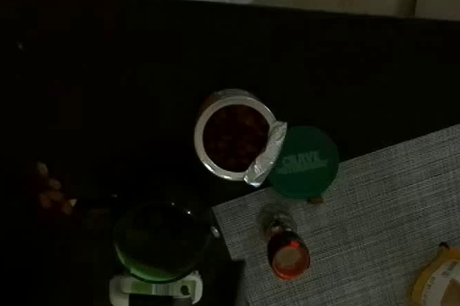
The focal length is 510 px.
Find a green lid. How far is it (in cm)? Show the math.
Pixel: (304, 170)
Endpoints: (293, 198), (320, 130)
Span in the image = √((320 - 293)² + (198 - 130)²) = 73 px
Physical span ≈ 8.5 cm
Depth = focal length × physical span / span in the image = 510 × 8.5 / 73 = 59.4 cm
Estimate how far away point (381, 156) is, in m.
0.60
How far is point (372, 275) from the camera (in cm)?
66.6
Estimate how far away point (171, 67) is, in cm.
52.8
